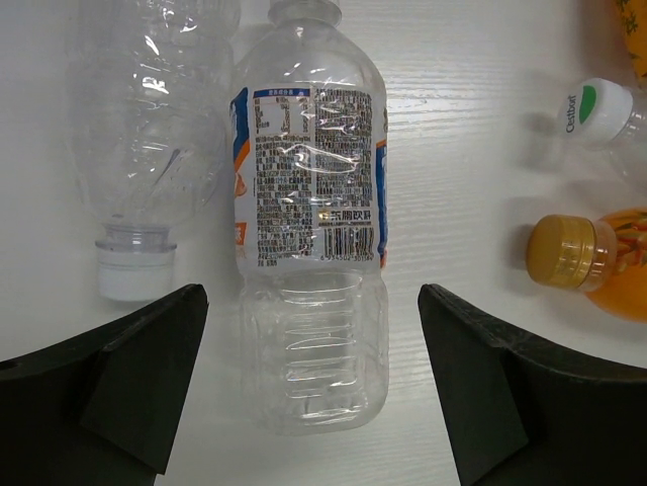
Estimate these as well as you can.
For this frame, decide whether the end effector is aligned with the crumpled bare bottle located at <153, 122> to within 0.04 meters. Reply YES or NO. NO
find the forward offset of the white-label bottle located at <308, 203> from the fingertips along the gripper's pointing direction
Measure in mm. 24 millimeters along the approach axis.
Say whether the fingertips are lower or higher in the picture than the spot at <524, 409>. The fingertips are higher in the picture.
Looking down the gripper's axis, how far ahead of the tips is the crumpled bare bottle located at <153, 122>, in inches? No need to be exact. The crumpled bare bottle located at <153, 122>: 2 inches.
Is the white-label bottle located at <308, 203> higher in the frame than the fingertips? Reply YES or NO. YES.
